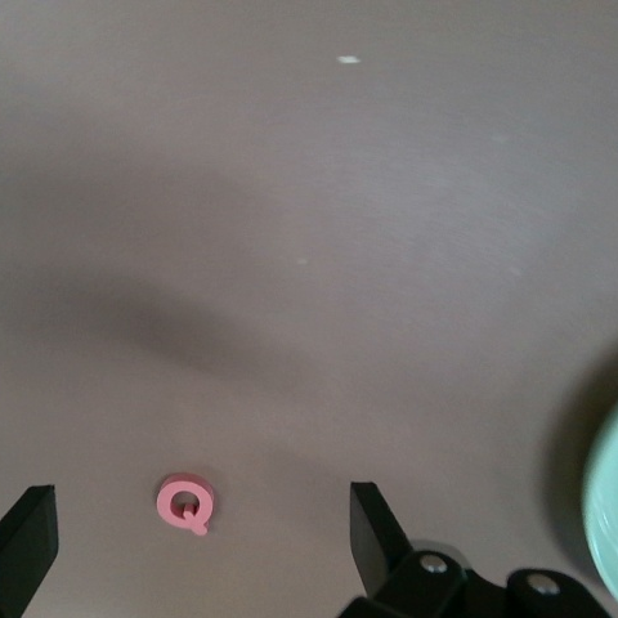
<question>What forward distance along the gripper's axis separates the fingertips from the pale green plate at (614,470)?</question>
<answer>It's 10.3 centimeters.</answer>
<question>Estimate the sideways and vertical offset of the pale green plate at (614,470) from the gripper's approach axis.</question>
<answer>You'd move 22.1 centimeters to the right and 4.1 centimeters down.</answer>
